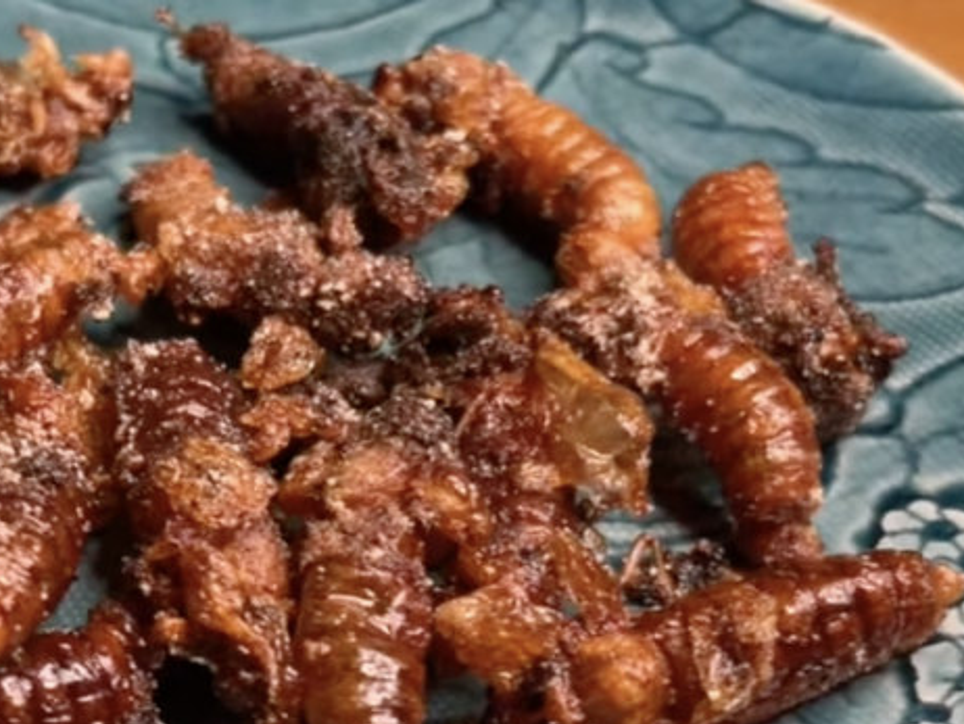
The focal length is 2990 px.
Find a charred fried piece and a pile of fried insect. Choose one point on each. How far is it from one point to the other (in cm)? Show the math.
Charred fried piece: at (685, 664), depth: about 25.7 cm
Pile of fried insect: at (251, 464), depth: about 26.9 cm
Offset across the image: about 4.1 cm
Depth offset = 26.9 - 25.7 = 1.2 cm
Distance = sqrt(offset across the image^2 + depth offset^2) = sqrt(4.1^2 + 1.2^2) = 4.3 cm
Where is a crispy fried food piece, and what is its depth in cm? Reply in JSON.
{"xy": [376, 614], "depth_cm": 25.5}
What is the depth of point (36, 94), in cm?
31.5
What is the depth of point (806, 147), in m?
0.325
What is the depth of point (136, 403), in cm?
27.3
